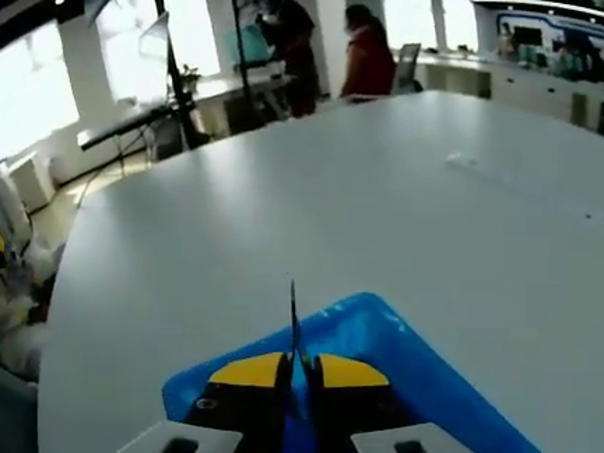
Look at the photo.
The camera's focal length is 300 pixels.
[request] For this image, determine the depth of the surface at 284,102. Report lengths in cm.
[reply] 230.8 cm
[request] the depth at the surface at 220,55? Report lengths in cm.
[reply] 349.2 cm
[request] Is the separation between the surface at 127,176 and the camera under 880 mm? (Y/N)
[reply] Y
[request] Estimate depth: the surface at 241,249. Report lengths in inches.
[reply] 11.7 in
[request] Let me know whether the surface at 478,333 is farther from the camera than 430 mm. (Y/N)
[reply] N
